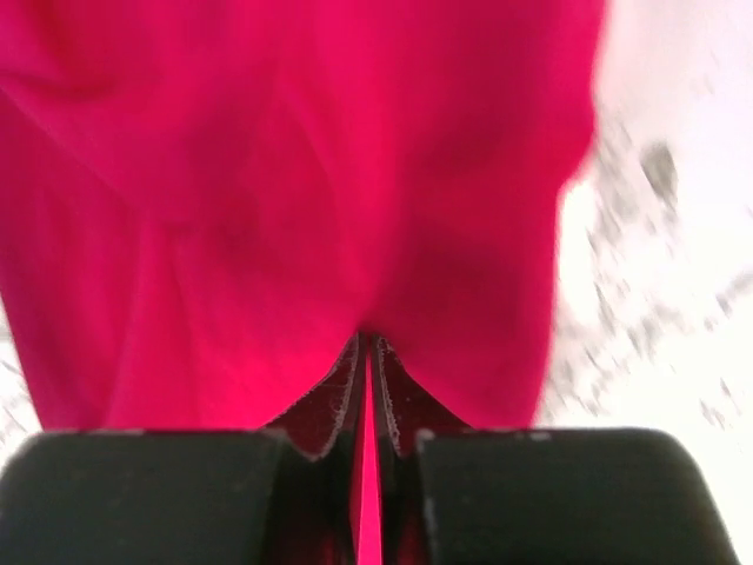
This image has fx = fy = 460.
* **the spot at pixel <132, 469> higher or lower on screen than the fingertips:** lower
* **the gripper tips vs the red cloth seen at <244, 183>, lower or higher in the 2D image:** lower
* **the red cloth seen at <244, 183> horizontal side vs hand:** left
